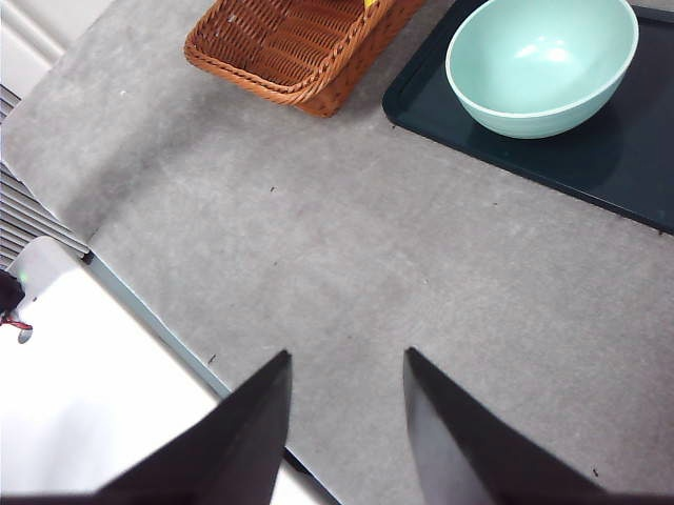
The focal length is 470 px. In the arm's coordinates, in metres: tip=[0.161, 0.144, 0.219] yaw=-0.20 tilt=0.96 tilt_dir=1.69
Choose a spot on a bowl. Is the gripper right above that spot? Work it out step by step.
Bowl: at (534, 65)
Where the gripper would land: (479, 456)
Offset right in the image ≈ 0.081 m
Offset up in the image ≈ 0.279 m
Image right, in the arm's axes = (cos(yaw), sin(yaw)) = (cos(-0.20), sin(-0.20)) = (0.980, -0.199)
Image up, in the arm's axes = (-sin(yaw), cos(yaw)) = (0.199, 0.980)
Move = offset right * image right + offset up * image up = 0.081 * (0.980, -0.199) + 0.279 * (0.199, 0.980) = (0.135, 0.257) m
New position = tip + move = (0.161, 0.144) + (0.135, 0.257) = (0.296, 0.401) m
Length of the move = sqrt(0.135^2 + 0.257^2) = 0.290 m
Lined up (within 0.02 m)? 0.290 >= 0.02, so no
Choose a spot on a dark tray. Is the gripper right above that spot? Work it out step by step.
Dark tray: at (612, 162)
Where the gripper would land: (479, 456)
Offset right in the image ≈ 0.114 m
Offset up in the image ≈ 0.179 m
Image right, in the arm's axes = (cos(yaw), sin(yaw)) = (cos(-0.20), sin(-0.20)) = (0.980, -0.199)
Image up, in the arm's axes = (-sin(yaw), cos(yaw)) = (0.199, 0.980)
Move = offset right * image right + offset up * image up = 0.114 * (0.980, -0.199) + 0.179 * (0.199, 0.980) = (0.147, 0.153) m
New position = tip + move = (0.161, 0.144) + (0.147, 0.153) = (0.308, 0.297) m
Length of the move = sqrt(0.147^2 + 0.153^2) = 0.212 m
Lined up (within 0.02 m)? 0.212 >= 0.02, so no
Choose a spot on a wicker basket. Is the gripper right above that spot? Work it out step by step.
Wicker basket: at (300, 53)
Where the gripper would land: (479, 456)
Offset right in the image ≈ -0.124 m
Offset up in the image ≈ 0.381 m
Image right, in the arm's axes = (cos(yaw), sin(yaw)) = (cos(-0.20), sin(-0.20)) = (0.980, -0.199)
Image up, in the arm's axes = (-sin(yaw), cos(yaw)) = (0.199, 0.980)
Move = offset right * image right + offset up * image up = -0.124 * (0.980, -0.199) + 0.381 * (0.199, 0.980) = (-0.046, 0.398) m
New position = tip + move = (0.161, 0.144) + (-0.046, 0.398) = (0.115, 0.542) m
Length of the move = sqrt((-0.046)^2 + 0.398^2) = 0.401 m
Lined up (within 0.02 m)? 0.401 >= 0.02, so no
